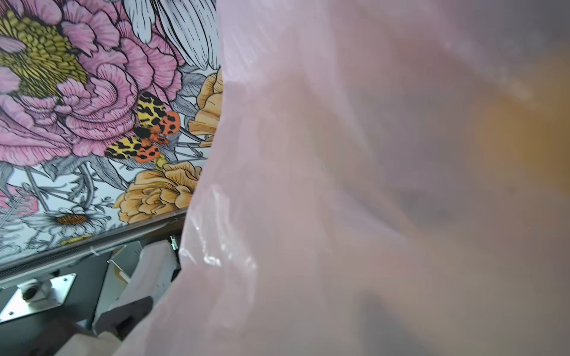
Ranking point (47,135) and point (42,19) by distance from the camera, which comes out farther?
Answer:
point (47,135)
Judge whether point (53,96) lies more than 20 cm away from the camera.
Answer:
yes
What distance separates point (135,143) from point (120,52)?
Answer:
15.5 cm
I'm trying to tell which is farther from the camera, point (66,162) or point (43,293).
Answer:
point (43,293)
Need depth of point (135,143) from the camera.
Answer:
38.9 cm
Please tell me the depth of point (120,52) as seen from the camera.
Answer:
28.4 cm
